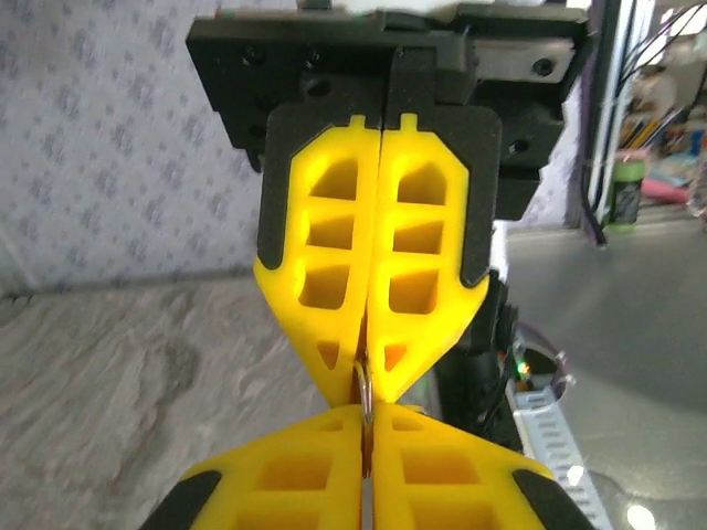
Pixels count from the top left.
What's the camera depth reading for the spot at pixel column 646, row 273? Answer: roughly 0.598 meters
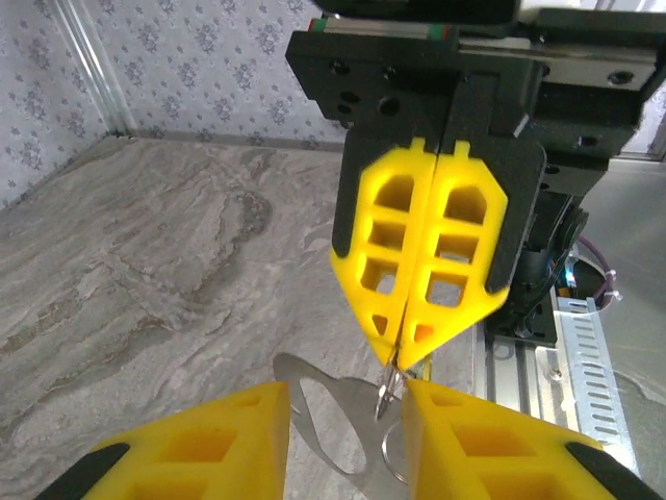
What's the camera depth reading for the spot at pixel column 392, row 45? Answer: roughly 0.110 meters
